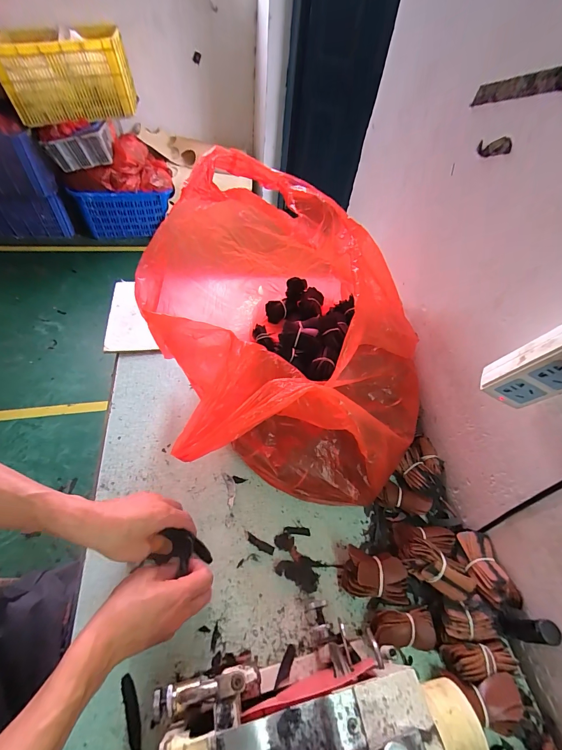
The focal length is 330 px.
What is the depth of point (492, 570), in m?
0.43
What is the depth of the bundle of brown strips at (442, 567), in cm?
42.8
